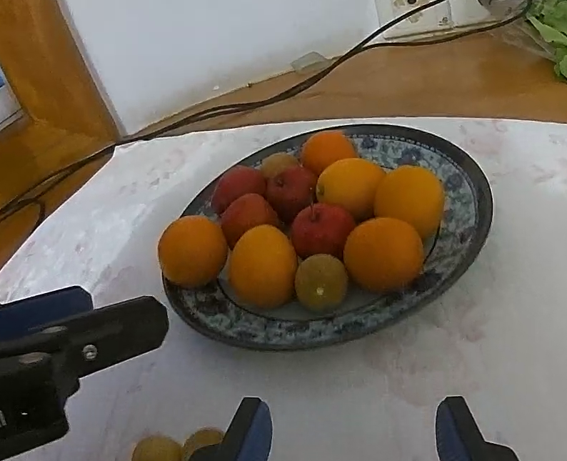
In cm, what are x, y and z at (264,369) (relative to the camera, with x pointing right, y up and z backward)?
(-0.9, -5.9, -18.4)

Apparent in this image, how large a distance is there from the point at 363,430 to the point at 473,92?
29.8 cm

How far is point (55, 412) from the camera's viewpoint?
85 millimetres

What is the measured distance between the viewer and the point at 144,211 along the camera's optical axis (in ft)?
1.07

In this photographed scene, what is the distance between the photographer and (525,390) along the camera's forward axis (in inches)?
5.37

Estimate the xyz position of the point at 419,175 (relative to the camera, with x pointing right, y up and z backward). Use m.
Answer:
(0.060, 0.026, -0.192)

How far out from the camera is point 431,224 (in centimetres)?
18.8

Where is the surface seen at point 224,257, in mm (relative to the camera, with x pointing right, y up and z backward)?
(-29, -13, -214)

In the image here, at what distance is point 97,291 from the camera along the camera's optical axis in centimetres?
27.0

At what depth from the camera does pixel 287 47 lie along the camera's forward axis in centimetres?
48.2

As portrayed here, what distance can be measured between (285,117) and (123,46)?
223 millimetres

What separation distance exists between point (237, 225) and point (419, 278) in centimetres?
9.1

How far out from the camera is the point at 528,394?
0.443 feet

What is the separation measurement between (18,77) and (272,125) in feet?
1.05

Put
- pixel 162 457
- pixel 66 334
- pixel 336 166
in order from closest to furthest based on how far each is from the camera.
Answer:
pixel 66 334
pixel 162 457
pixel 336 166

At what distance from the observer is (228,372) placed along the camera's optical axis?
0.19 meters

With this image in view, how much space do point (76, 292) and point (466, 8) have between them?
0.51 metres

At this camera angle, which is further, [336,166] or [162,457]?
[336,166]

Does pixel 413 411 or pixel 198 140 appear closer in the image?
pixel 413 411

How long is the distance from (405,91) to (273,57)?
0.18 meters

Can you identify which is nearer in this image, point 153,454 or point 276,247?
point 153,454

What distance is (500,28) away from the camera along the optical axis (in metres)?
0.36

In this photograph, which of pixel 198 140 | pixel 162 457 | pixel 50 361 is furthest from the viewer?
pixel 198 140
